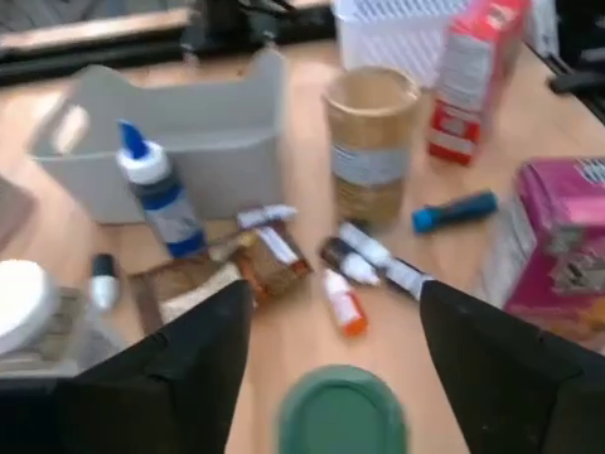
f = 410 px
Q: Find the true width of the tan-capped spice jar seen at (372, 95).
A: approximately 5.2 centimetres
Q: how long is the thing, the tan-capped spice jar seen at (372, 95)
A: approximately 10.9 centimetres
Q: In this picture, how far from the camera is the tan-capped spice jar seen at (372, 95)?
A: approximately 27.3 centimetres
